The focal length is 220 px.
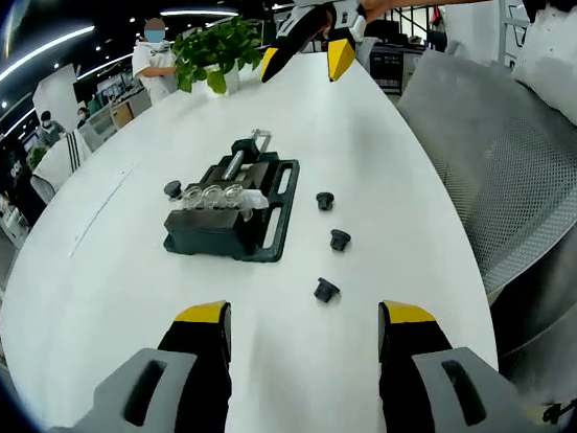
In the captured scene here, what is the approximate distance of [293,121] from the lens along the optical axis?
40.0 centimetres

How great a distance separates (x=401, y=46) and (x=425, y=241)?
3.143 m

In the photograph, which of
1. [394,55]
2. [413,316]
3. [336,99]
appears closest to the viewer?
[413,316]

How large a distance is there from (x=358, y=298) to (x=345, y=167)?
17.1 centimetres

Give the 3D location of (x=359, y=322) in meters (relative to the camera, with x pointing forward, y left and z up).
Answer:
(0.143, -0.050, -0.078)

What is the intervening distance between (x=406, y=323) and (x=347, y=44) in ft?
0.764

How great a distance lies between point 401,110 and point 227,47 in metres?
0.575

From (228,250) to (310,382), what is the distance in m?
0.129

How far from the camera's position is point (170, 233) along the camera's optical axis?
193mm

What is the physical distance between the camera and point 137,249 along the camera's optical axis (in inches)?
9.11

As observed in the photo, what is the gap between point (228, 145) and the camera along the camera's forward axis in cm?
37.3

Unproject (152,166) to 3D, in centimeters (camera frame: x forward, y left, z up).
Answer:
(38.9, 28.5, 10.0)

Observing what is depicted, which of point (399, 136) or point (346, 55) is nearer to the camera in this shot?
point (346, 55)

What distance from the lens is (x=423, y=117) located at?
1.024 feet

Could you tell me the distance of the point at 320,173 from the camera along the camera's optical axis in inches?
10.66

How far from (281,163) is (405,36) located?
339.6cm

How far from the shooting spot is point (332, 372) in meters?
0.121

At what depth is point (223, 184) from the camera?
213 mm

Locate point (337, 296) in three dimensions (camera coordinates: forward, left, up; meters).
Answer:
(0.160, -0.037, -0.062)

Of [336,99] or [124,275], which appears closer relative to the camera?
[124,275]

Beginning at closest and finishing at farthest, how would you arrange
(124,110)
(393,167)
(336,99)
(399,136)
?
1. (393,167)
2. (399,136)
3. (336,99)
4. (124,110)

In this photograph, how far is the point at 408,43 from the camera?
2.036m

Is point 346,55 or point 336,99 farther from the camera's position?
point 336,99
